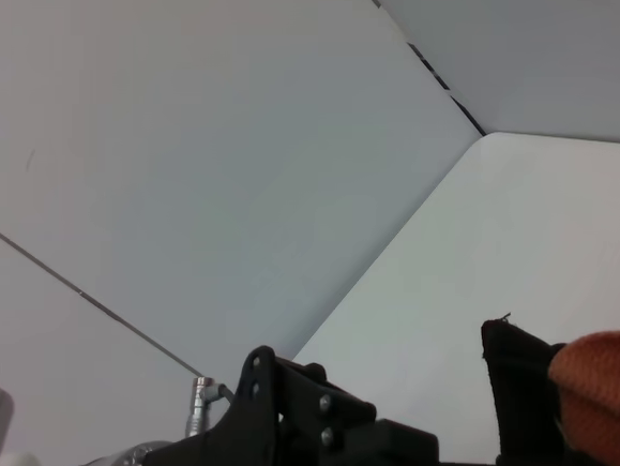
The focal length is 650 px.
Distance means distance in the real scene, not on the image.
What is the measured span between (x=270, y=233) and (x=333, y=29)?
0.225 metres

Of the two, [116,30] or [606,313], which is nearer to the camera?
[606,313]

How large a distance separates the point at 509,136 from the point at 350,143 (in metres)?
0.171

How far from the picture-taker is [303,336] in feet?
2.395

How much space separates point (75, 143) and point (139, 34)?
0.115 metres

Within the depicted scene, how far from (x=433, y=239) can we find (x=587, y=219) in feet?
0.565

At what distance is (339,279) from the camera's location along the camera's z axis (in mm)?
739

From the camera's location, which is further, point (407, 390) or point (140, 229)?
point (140, 229)

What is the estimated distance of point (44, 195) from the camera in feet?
1.928

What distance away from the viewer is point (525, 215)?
58.4cm

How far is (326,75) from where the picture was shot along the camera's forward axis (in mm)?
689

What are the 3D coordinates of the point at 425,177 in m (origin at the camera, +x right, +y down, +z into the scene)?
(0.138, -0.067, 0.770)

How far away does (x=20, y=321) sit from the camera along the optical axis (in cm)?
59.6

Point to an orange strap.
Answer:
(607,378)

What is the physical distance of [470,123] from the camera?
0.783 metres

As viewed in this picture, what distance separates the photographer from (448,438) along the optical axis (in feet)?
1.549

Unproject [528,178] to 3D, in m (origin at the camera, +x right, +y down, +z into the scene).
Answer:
(0.211, -0.053, 0.622)
